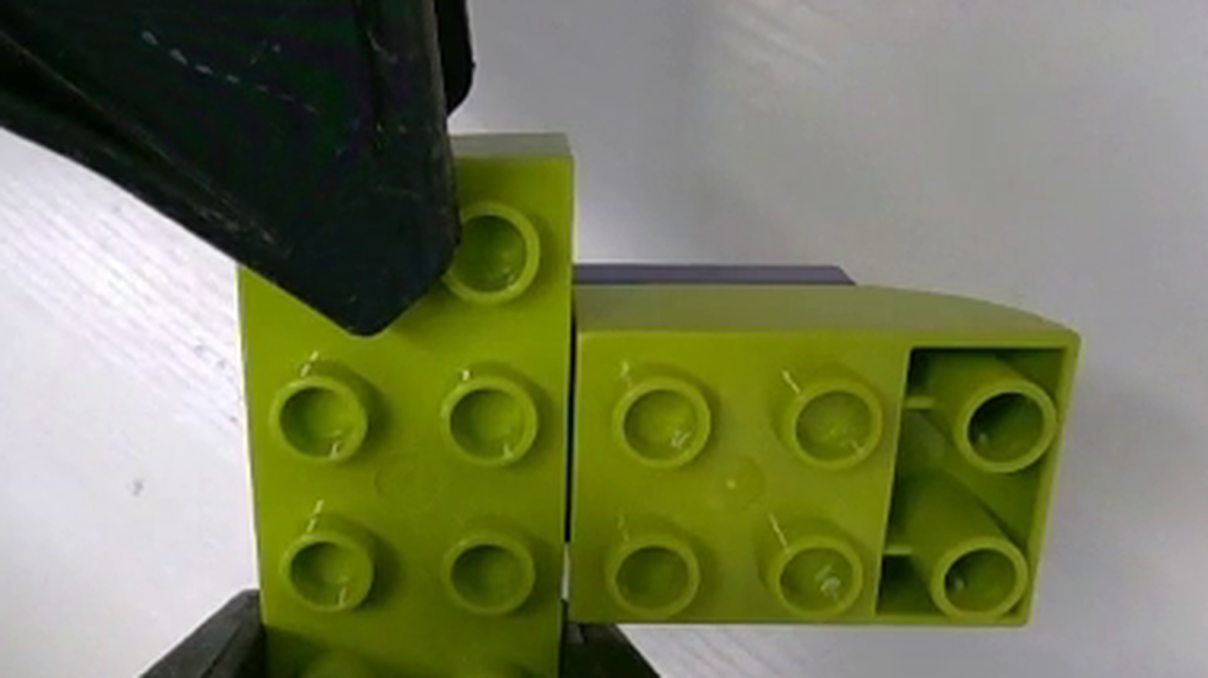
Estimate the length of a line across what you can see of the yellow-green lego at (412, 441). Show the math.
True span: about 3.0 cm
Edges: (252, 441), (565, 441)
Apparent span = 565 - 252 = 313 px
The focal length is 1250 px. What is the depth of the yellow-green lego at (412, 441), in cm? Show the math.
Depth = focal length * true span / apparent span = 1250 * 3.0 / 313 = 12.0 cm
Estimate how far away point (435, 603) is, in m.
0.126
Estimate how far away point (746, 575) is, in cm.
12.4
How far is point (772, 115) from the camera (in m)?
0.209
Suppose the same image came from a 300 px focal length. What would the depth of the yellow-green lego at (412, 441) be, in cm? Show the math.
Depth = focal length * true span / apparent span = 300 * 3.0 / 313 = 2.9 cm
